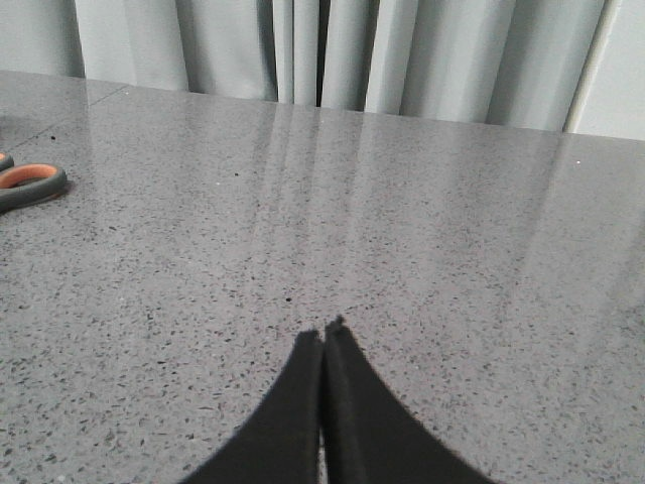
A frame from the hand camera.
Q1. What about the scissors handle @ x=30, y=186, within 60 centimetres of the jaw tips?
A1. Yep.

